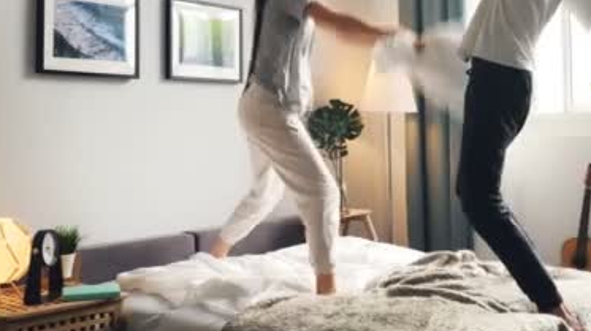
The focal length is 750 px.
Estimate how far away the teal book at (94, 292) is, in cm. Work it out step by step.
Opposite edges: (61, 294), (120, 289)
Physical size ≈ 17.7 cm
Apparent size = √((120 - 61)² + (294 - 289)²) = 59 px
Distance = focal length · physical size / apparent size = 750 · 17.7 / 59 = 225.0 cm
